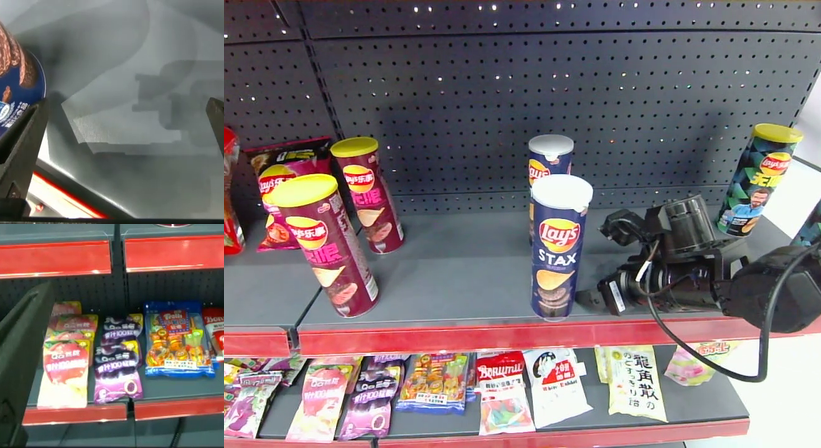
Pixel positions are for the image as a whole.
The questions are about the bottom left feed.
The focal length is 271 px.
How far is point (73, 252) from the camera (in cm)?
32.2
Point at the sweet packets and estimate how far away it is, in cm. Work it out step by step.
Pixel: (179, 338)
Edges: (146, 339), (207, 338)
Span in the image = √((207 − 146)² + (339 − 338)²) = 61 px
Physical span ≈ 15.5 cm
Distance from the camera = focal length × physical span / span in the image = 271 × 15.5 / 61 = 68.9 cm
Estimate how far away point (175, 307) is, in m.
0.76
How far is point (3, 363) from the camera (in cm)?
8.0
